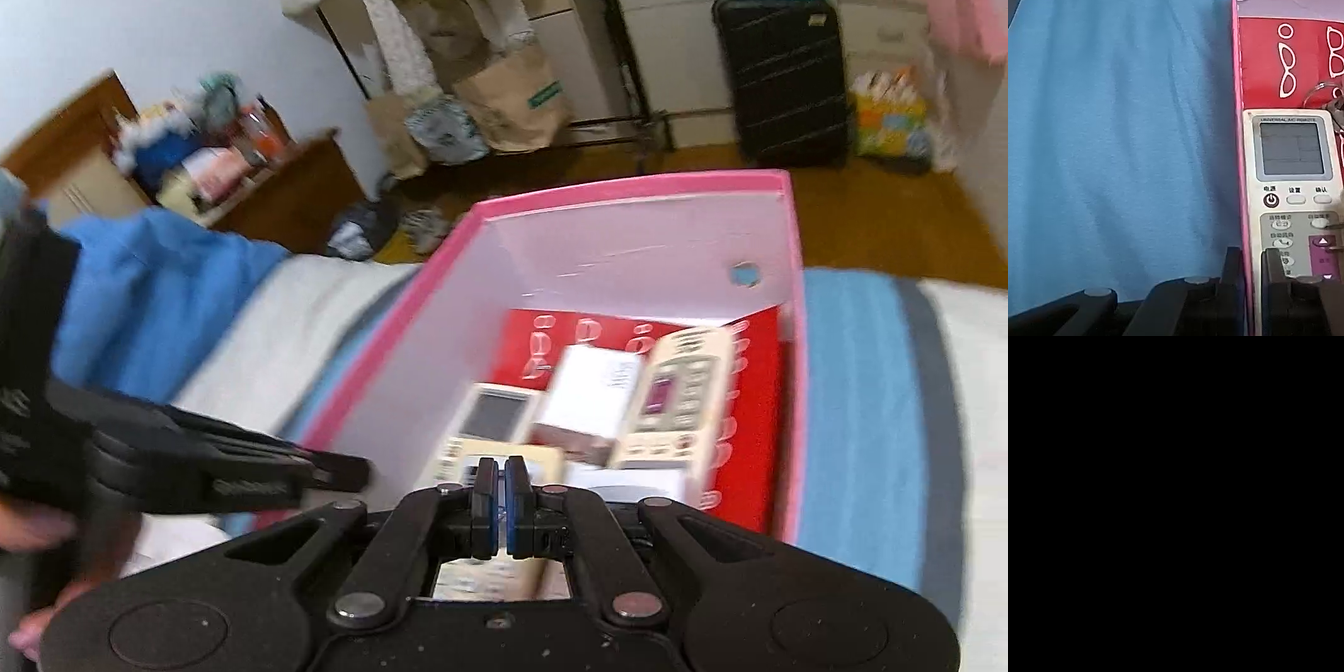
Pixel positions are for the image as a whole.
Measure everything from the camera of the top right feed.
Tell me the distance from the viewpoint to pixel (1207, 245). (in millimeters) 241 millimeters
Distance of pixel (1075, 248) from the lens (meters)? 0.246 meters
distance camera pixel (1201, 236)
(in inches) 9.6 inches
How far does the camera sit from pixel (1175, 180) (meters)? 0.259 meters
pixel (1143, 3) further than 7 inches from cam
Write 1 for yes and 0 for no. 1
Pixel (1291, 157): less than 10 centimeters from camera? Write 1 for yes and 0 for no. 0
